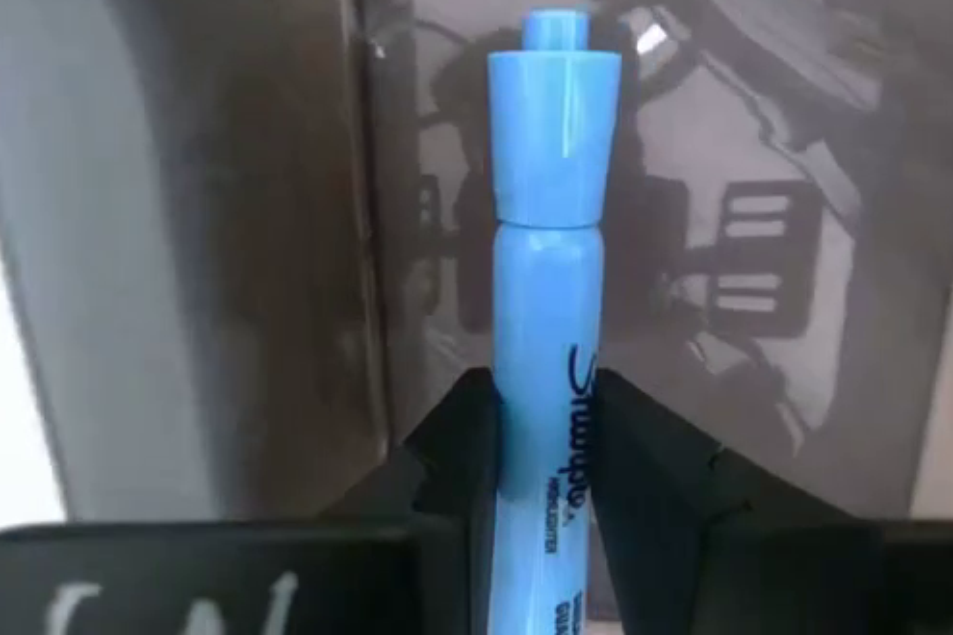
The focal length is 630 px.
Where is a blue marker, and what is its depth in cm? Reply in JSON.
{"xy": [553, 79], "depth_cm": 8.1}
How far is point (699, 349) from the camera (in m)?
0.134
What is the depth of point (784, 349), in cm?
13.2
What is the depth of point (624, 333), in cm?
13.5
